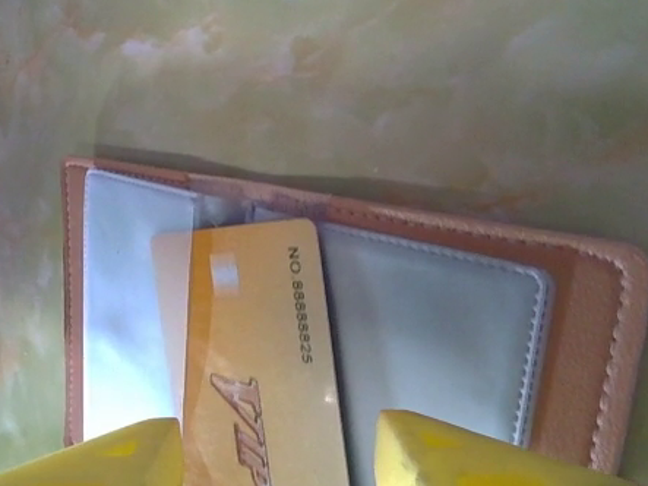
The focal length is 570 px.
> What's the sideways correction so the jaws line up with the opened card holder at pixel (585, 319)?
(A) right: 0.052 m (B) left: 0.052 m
A
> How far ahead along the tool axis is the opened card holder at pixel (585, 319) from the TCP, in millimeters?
10 mm
